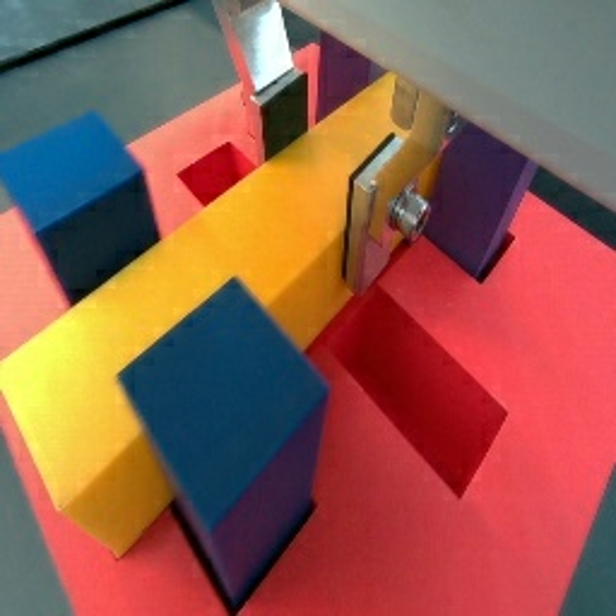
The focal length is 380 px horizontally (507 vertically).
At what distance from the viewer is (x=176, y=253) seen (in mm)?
112

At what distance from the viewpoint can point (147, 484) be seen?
0.098 meters

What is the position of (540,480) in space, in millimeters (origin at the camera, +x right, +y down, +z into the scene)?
(80, 43, 124)

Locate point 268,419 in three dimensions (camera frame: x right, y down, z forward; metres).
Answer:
(-0.006, 0.016, 0.072)

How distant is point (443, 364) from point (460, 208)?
4.9 centimetres

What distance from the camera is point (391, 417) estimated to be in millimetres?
181

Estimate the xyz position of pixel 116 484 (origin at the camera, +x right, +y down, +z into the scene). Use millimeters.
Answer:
(-43, 31, 88)

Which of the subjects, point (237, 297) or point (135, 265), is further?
point (135, 265)

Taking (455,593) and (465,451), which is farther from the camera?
(465,451)

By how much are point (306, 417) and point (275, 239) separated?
0.056m

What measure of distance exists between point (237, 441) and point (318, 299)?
6.5 centimetres

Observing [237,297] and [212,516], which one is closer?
[212,516]

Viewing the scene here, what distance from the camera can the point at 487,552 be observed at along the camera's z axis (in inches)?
4.43

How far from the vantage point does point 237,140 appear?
0.669 ft

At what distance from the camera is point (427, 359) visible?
157 millimetres

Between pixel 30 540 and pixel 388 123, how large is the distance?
19.6cm

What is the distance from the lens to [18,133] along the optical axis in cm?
28.3

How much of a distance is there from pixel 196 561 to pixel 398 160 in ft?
0.342

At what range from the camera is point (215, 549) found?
7.1 centimetres

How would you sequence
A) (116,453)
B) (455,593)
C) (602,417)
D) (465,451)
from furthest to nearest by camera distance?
1. (465,451)
2. (602,417)
3. (455,593)
4. (116,453)

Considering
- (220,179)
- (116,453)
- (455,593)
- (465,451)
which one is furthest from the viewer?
(220,179)

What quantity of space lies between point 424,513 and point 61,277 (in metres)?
0.119

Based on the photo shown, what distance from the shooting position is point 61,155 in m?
0.104
